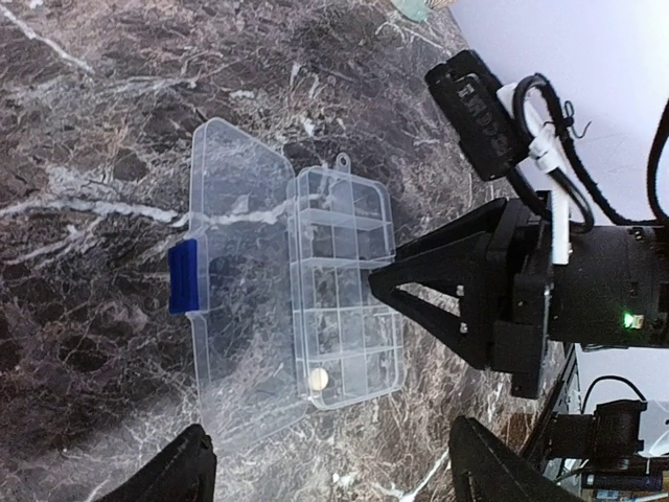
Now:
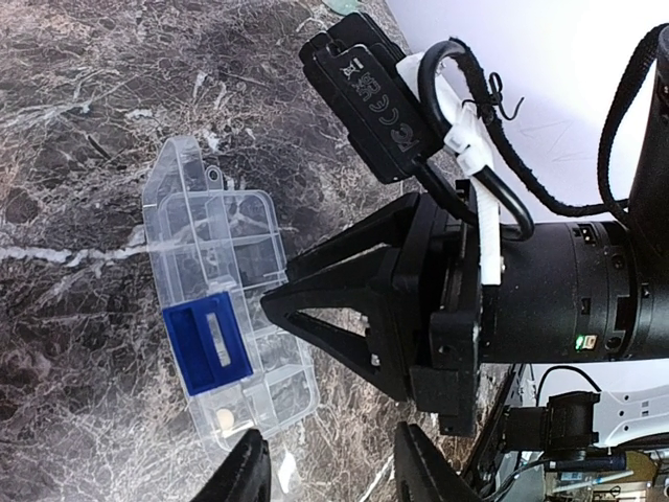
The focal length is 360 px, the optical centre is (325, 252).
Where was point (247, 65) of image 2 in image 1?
[335, 61]
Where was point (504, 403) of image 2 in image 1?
[552, 409]
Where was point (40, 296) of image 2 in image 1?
[143, 252]
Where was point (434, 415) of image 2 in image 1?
[490, 411]
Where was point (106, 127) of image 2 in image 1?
[212, 102]
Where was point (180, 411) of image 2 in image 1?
[269, 376]
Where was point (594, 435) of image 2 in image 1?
[639, 443]
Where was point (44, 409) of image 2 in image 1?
[135, 363]
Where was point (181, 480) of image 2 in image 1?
[261, 446]
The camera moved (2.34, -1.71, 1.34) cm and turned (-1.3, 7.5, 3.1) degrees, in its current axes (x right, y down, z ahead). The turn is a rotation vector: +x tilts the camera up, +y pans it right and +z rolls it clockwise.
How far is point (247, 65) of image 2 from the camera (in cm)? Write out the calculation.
In image 1: (335, 61)
Lens distortion: too large to triangulate
Depth ≈ 22.9 cm
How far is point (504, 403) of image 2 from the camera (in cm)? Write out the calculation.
In image 1: (552, 409)
Lens distortion: too large to triangulate
Depth ≈ 42.6 cm
